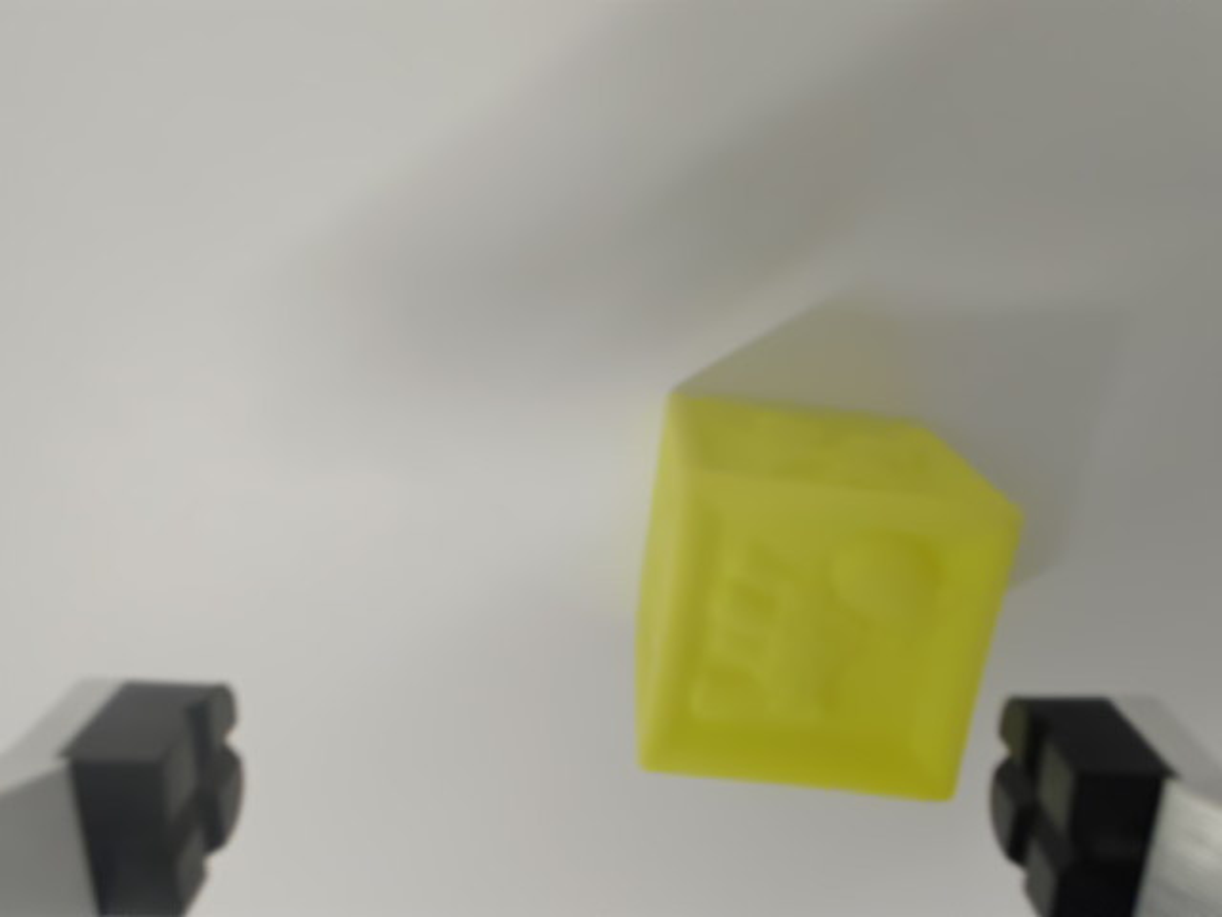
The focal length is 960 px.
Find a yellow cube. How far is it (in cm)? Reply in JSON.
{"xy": [829, 558], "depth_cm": 15.1}
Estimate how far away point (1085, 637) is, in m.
0.21
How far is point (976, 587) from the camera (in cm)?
14.9
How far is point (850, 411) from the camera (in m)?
0.20
